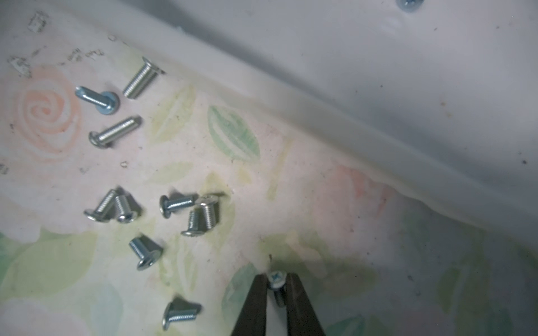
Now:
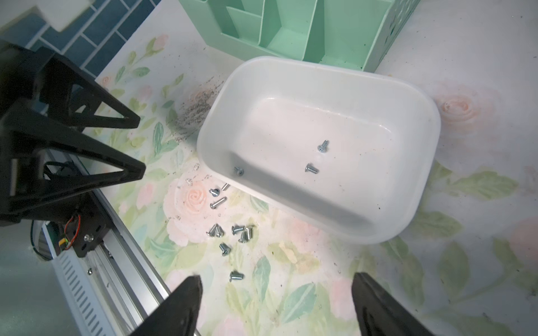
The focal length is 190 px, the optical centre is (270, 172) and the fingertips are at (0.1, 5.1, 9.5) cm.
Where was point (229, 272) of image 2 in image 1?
[164, 302]
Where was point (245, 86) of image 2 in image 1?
out of view
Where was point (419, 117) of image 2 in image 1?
out of view
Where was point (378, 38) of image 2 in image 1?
out of view
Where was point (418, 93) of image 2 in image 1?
out of view
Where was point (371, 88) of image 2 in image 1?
out of view
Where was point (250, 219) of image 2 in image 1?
[212, 178]
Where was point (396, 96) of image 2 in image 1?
out of view
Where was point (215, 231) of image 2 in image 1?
[113, 210]
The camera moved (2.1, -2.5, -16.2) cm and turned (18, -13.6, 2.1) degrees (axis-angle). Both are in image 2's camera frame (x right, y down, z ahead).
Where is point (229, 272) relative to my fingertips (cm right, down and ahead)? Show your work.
In image 1: (164, 302)
Lens distortion: small
Without the rotation = (164, 302) rotated by (-18, 13.6, -2.1) degrees = (201, 397)
Disparity in y = 397 - 272 = 125 px
Pixels from centre = 397 - 172 = 225 px
Depth = (focal length * move down - pixels from centre * move ahead) / disparity = (190 * (-2.5) - 225 * (-16.2)) / 125 = (-475 - (-3645)) / 125 = 3170 / 125 = 25.4 cm
Right of the camera ~ -5.5 cm
Down from the camera ~ 12.5 cm
From the fingertips = (right, down, depth) - fingertips = (-5.5, 12.5, 25.4) - (0.1, 5.1, 9.5) = (-5.6, 7.4, 15.9) cm
Is that point where the fingertips would close? no
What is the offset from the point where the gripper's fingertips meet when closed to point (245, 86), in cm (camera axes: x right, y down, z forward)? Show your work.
In image 1: out of view, so can't triangulate
Estimated depth ~ 28.0 cm
Right of the camera ~ -3.7 cm
Down from the camera ~ -11.9 cm
From the fingertips = (right, down, depth) - fingertips = (-3.7, -11.9, 28.0) - (0.1, 5.1, 9.5) = (-3.8, -17.0, 18.5) cm
Is that point where the fingertips would close? no
